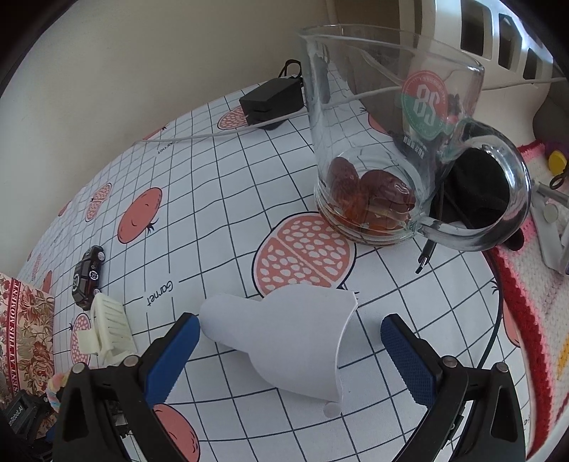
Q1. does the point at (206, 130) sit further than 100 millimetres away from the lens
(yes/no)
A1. yes

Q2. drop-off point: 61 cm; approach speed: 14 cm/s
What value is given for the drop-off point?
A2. The drop-off point is given as 61 cm.

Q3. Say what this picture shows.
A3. An open two-fingered gripper is positioned around a white paper-like object on a patterned tablecloth, with a clear glass mug nearby.

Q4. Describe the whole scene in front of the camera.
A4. A table covered with a white cloth patterned with dark grid lines and red fruit shapes holds a clear glass mug with some brown items inside and a crumpled white paper-like object. A black adapter with a cable, a small dark item and a white plastic piece are also on the table. Two black gripper fingers with blue pads reach in from the bottom of the view.

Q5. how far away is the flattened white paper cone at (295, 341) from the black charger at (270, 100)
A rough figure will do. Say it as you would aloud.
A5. two hundred ten millimetres

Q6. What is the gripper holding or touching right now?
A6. Nothing; its fingers are open.

